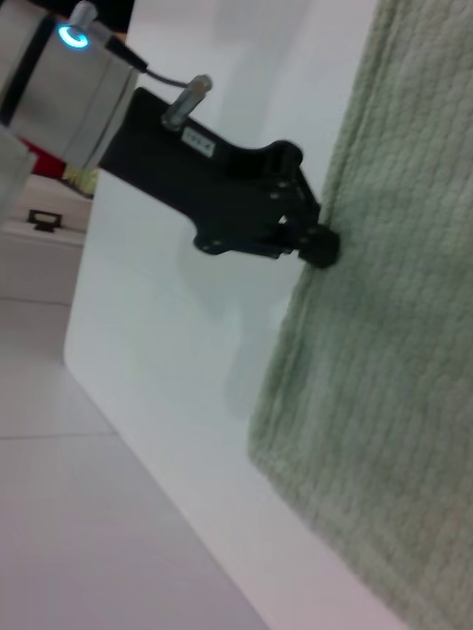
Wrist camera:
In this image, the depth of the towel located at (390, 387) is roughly 12.8 in.
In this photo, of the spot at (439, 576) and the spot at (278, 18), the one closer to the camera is the spot at (439, 576).
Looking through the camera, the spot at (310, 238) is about 13.2 in away.
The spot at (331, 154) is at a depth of 15.0 in.
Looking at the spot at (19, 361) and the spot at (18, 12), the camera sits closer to the spot at (18, 12).
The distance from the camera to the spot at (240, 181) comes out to 11.6 in.
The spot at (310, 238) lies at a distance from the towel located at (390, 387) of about 3.6 in.
